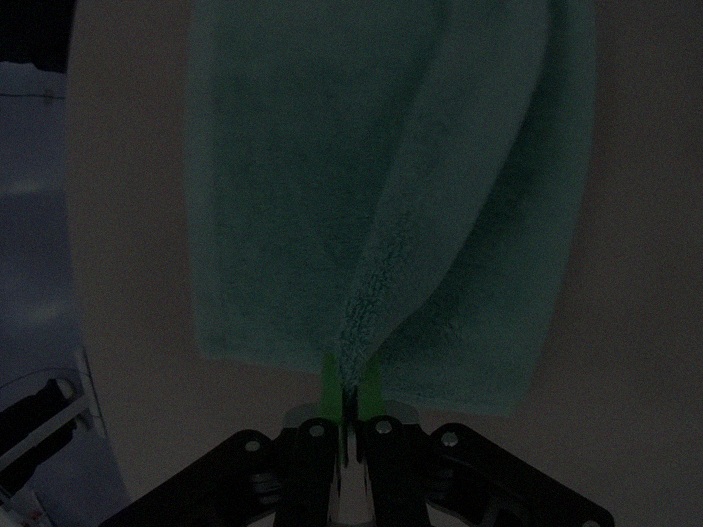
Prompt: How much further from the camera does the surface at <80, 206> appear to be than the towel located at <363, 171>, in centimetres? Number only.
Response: 5.4

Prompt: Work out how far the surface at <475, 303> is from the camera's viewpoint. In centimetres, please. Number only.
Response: 19.0

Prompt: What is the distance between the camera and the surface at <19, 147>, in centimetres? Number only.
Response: 138.2

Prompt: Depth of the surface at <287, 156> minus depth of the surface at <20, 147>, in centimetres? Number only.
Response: -118.1

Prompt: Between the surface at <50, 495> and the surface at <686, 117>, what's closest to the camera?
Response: surface at <686, 117>

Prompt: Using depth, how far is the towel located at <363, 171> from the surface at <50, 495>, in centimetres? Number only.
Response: 360.1

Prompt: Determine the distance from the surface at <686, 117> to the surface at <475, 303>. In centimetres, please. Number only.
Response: 14.9

